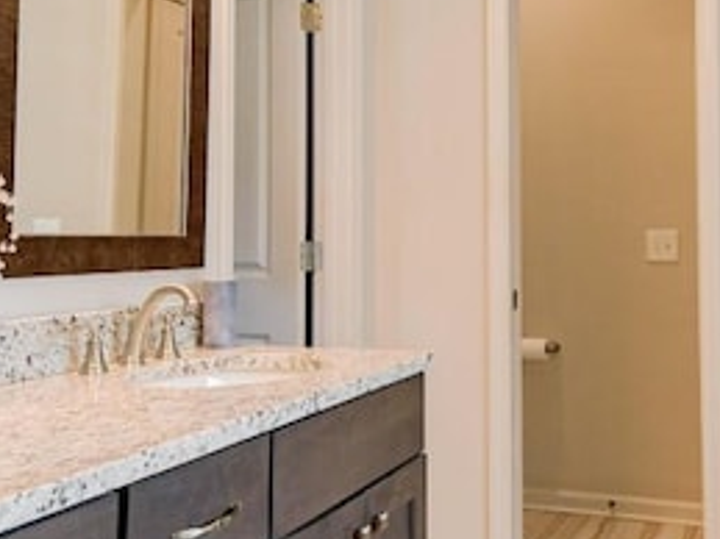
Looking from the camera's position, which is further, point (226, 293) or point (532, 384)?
point (532, 384)

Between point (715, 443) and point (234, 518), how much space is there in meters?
1.56

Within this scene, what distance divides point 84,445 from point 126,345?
69cm

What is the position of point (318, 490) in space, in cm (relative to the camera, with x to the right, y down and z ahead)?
(-6, 33, 141)

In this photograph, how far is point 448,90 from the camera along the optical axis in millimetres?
2615

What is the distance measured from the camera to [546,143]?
349cm

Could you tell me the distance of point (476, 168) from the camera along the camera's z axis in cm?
259

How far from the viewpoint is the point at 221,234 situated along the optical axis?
2.08 meters

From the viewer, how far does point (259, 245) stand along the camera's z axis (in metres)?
2.66

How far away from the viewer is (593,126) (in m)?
3.39

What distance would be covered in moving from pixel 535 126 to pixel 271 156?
131 centimetres

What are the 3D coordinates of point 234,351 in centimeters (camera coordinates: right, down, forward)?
(-25, 16, 190)

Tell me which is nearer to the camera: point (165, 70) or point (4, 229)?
point (4, 229)

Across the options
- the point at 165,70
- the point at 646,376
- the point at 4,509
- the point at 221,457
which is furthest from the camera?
the point at 646,376

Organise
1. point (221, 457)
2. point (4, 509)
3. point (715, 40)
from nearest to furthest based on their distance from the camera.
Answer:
point (4, 509), point (221, 457), point (715, 40)

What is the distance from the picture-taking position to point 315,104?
2.64m

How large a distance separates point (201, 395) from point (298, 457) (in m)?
0.17

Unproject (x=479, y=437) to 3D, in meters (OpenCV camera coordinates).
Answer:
(0.36, 0.48, 2.62)

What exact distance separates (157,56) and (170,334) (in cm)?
56

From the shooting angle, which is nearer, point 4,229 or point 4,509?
point 4,509

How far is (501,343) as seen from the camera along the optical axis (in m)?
2.56

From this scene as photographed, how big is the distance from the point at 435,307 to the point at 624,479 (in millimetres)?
1310

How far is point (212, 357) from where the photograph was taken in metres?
1.82
